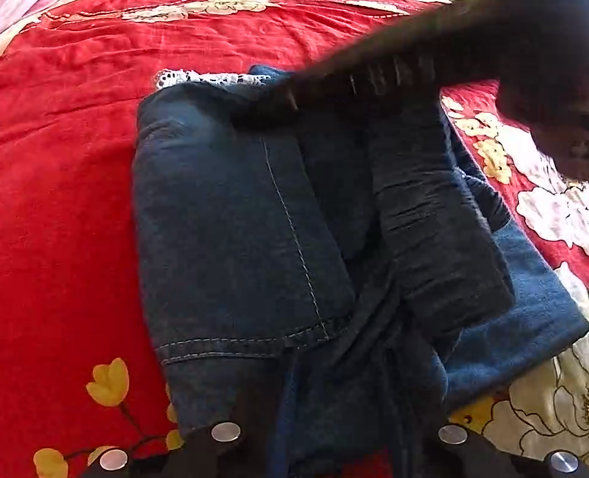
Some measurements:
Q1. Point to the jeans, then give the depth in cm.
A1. 283,235, 13.2 cm

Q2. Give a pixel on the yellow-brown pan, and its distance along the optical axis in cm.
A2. not found

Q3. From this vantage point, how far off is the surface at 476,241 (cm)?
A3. about 11.1 cm

